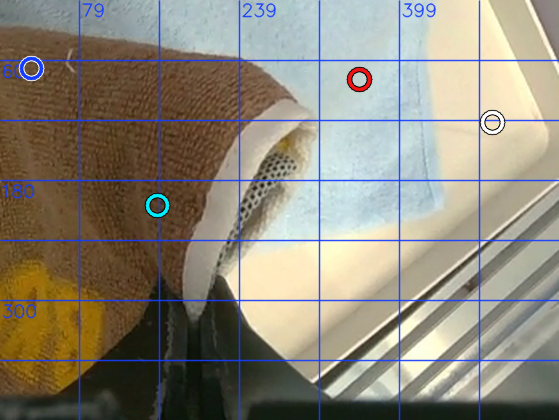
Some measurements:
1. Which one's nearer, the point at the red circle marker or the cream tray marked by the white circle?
the point at the red circle marker
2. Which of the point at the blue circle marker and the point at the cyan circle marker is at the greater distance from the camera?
the point at the blue circle marker
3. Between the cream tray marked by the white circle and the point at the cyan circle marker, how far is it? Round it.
28 centimetres
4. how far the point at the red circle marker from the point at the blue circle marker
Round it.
18 centimetres
